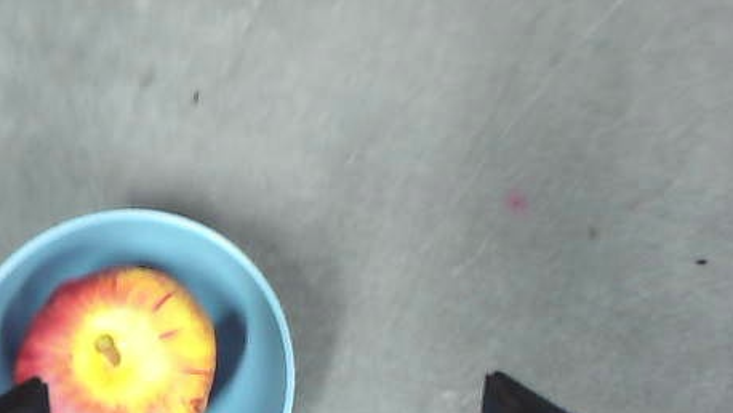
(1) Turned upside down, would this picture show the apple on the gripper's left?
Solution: no
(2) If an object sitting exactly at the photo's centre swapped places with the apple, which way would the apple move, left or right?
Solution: right
